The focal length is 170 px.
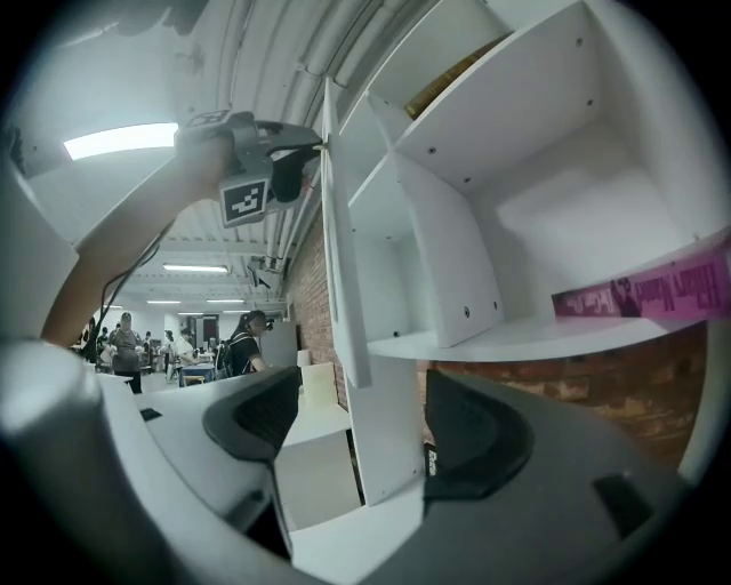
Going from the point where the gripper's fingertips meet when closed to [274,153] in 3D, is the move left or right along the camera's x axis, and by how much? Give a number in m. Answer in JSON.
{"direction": "left", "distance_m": 0.110}

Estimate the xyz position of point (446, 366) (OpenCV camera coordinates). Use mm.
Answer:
(260, 249, 483)

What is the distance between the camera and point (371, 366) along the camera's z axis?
0.43m

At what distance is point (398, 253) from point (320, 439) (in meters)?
1.03

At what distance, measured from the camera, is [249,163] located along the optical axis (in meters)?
0.14

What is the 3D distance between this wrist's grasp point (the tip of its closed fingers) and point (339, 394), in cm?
133.6

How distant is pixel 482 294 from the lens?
0.833ft

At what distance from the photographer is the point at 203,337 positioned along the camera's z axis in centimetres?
345.8

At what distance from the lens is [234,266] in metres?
3.19

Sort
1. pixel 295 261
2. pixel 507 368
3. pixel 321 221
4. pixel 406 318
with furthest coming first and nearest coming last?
pixel 295 261 → pixel 321 221 → pixel 406 318 → pixel 507 368

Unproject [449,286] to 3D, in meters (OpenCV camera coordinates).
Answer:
(0.107, -0.001, 0.200)

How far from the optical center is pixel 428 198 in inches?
9.47

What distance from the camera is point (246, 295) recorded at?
4034mm

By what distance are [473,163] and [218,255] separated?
3616 mm

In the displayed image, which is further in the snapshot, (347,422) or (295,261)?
(295,261)

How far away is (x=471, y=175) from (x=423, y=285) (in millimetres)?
305

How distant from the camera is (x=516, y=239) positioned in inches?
10.94

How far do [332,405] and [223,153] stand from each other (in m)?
1.47

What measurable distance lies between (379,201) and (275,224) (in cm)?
185.5

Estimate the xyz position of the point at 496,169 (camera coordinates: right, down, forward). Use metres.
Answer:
(0.285, -0.250, 0.273)

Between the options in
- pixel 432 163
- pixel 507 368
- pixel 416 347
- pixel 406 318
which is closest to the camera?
pixel 416 347

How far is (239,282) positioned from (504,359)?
458.6 centimetres

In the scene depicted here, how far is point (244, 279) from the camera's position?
3677 millimetres

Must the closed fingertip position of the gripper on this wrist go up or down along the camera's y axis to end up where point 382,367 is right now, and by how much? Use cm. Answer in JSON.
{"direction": "down", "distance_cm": 16.6}

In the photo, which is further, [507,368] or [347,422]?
[347,422]

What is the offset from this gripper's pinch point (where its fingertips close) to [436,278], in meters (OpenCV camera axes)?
(0.092, -0.063, 0.083)

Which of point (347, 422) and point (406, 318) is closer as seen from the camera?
point (406, 318)
